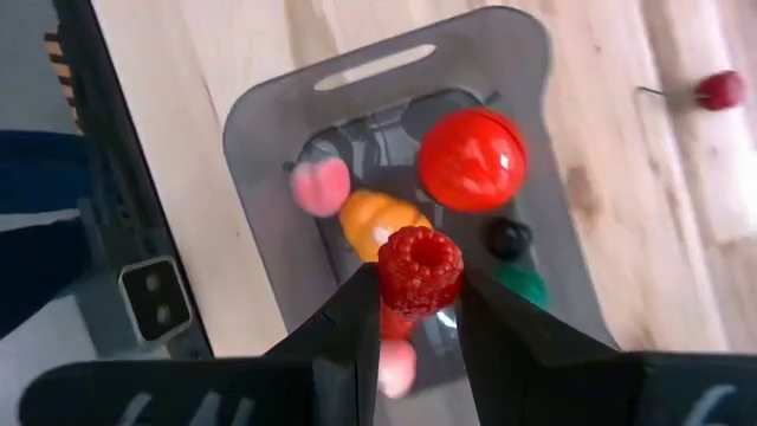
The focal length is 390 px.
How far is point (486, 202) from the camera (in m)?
0.192
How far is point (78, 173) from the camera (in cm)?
22.2
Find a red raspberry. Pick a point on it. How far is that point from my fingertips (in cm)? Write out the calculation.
Where the fingertips would meet: at (423, 278), depth ≈ 10.9 cm
Red raspberry: at (419, 255), depth ≈ 10.1 cm
Forward = object depth - fingertip depth = 10.1 - 10.9 = -0.8 cm
Right of the fingertips ≈ -0.2 cm
Down from the fingertips ≈ -0.7 cm
Straight-line distance = √(forward² + right² + down²) = √((-0.8)² + (-0.2)² + (-0.7)²) = 1.1 cm
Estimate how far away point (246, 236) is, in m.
0.240
